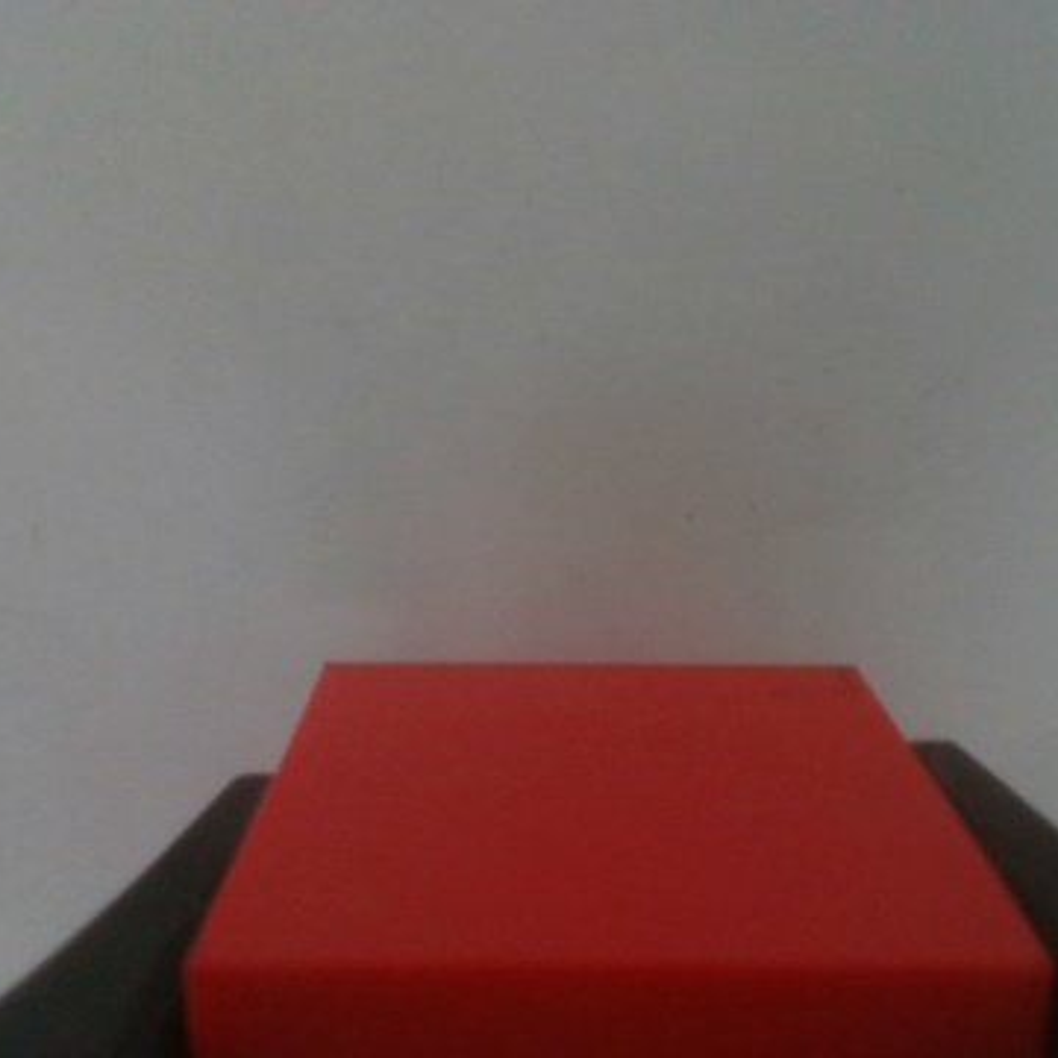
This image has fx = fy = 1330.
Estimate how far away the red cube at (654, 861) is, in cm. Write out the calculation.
Physical span ≈ 5.3 cm
Endpoints: (236, 861), (985, 861)
Span in the image = 985 - 236 = 749 px
Depth = focal length * physical span / span in the image = 1330 * 5.3 / 749 = 9.4 cm
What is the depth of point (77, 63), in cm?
13.2
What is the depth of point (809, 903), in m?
0.091
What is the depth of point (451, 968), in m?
0.084
